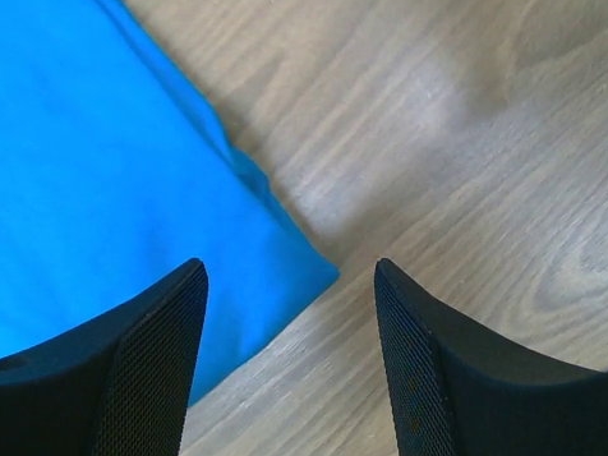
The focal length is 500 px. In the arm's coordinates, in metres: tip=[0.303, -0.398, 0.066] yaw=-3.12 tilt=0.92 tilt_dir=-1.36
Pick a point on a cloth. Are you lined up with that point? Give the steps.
Cloth: pixel (68, 169)
Where the gripper would land, going straight down: (316, 253)
Offset right in the image ≈ -0.096 m
Offset up in the image ≈ 0.033 m
Image right, in the arm's axes = (cos(yaw), sin(yaw)) = (cos(-3.12), sin(-3.12)) = (-1.000, -0.022)
Image up, in the arm's axes = (-sin(yaw), cos(yaw)) = (0.022, -1.000)
Move = offset right · image right + offset up · image up = -0.096 · (-1.000, -0.022) + 0.033 · (0.022, -1.000) = (0.097, -0.031) m
Goal = tip + move = (0.303, -0.398) + (0.097, -0.031) = (0.400, -0.429) m
Distance to move = √(0.097² + (-0.031)²) = 0.102 m
Lined up (within 0.02 m)? 0.102 ≥ 0.02, so no
